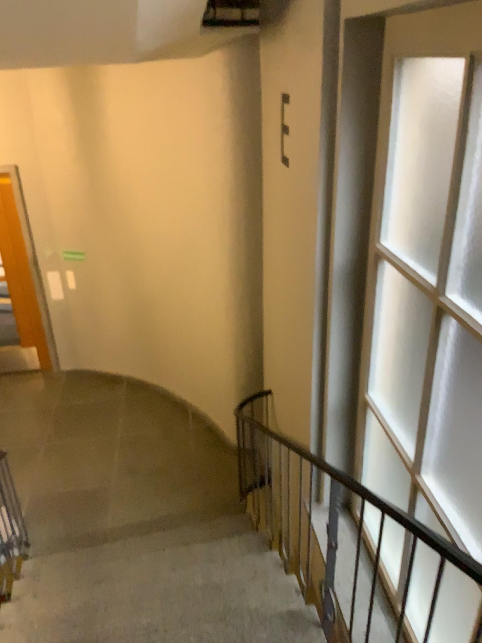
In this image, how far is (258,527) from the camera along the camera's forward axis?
12.2ft

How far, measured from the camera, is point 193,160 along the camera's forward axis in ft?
14.4

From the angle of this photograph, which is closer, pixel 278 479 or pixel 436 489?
pixel 436 489

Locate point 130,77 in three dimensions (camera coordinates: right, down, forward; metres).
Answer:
(-0.95, -2.05, 4.68)

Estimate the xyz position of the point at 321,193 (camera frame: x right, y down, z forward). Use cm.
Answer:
(39, -59, 262)

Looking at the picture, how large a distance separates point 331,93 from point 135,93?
2819 millimetres

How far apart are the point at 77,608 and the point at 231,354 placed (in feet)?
7.78

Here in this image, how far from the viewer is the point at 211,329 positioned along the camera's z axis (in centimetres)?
492

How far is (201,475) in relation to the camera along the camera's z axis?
488 cm

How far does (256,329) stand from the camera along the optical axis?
4.57 m

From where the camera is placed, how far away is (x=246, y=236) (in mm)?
4273

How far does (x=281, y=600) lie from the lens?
108 inches

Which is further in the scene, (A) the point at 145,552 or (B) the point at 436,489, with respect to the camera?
(A) the point at 145,552

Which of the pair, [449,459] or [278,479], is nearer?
[449,459]

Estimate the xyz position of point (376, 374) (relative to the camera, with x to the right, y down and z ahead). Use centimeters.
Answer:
(70, 31, 277)

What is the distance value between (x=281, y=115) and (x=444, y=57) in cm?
124

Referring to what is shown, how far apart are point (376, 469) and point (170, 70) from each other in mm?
3311

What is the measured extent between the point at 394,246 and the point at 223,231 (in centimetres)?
190

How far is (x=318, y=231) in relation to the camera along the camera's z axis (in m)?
2.70

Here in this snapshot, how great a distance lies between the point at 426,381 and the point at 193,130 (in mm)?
2921

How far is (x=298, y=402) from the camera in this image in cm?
368

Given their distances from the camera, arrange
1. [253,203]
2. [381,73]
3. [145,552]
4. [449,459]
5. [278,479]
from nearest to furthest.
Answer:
[449,459] → [381,73] → [278,479] → [145,552] → [253,203]

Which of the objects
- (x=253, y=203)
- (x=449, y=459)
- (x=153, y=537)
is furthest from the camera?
(x=253, y=203)
